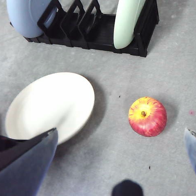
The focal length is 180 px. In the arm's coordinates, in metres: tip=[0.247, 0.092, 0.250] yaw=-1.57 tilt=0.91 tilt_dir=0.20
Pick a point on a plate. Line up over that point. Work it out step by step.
Plate: pixel (53, 104)
Where the gripper would land: (156, 174)
Offset right in the image ≈ -0.244 m
Offset up in the image ≈ 0.167 m
Image right, in the arm's axes = (cos(yaw), sin(yaw)) = (cos(-1.57), sin(-1.57)) = (0.001, -1.000)
Image up, in the arm's axes = (-sin(yaw), cos(yaw)) = (1.000, 0.001)
Move = offset right * image right + offset up * image up = -0.244 * (0.001, -1.000) + 0.167 * (1.000, 0.001) = (0.167, 0.244) m
Target = tip + move = (0.247, 0.092) + (0.167, 0.244) = (0.414, 0.336) m
Length of the move = sqrt(0.167^2 + 0.244^2) = 0.296 m
Lined up to begin with (within 0.02 m)? 0.296 >= 0.02, so no
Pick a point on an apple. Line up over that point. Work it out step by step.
Apple: pixel (147, 116)
Where the gripper would land: (156, 174)
Offset right in the image ≈ -0.003 m
Offset up in the image ≈ 0.087 m
Image right, in the arm's axes = (cos(yaw), sin(yaw)) = (cos(-1.57), sin(-1.57)) = (0.001, -1.000)
Image up, in the arm's axes = (-sin(yaw), cos(yaw)) = (1.000, 0.001)
Move = offset right * image right + offset up * image up = -0.003 * (0.001, -1.000) + 0.087 * (1.000, 0.001) = (0.087, 0.003) m
Target = tip + move = (0.247, 0.092) + (0.087, 0.003) = (0.334, 0.095) m
Length of the move = sqrt(0.087^2 + 0.003^2) = 0.087 m
Lined up to begin with (within 0.02 m)? 0.087 >= 0.02, so no
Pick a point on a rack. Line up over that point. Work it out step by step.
Rack: pixel (98, 36)
Where the gripper would land: (156, 174)
Offset right in the image ≈ -0.132 m
Offset up in the image ≈ 0.354 m
Image right, in the arm's axes = (cos(yaw), sin(yaw)) = (cos(-1.57), sin(-1.57)) = (0.001, -1.000)
Image up, in the arm's axes = (-sin(yaw), cos(yaw)) = (1.000, 0.001)
Move = offset right * image right + offset up * image up = -0.132 * (0.001, -1.000) + 0.354 * (1.000, 0.001) = (0.354, 0.132) m
Target = tip + move = (0.247, 0.092) + (0.354, 0.132) = (0.601, 0.224) m
Length of the move = sqrt(0.354^2 + 0.132^2) = 0.378 m
Lined up to begin with (within 0.02 m)? 0.378 >= 0.02, so no
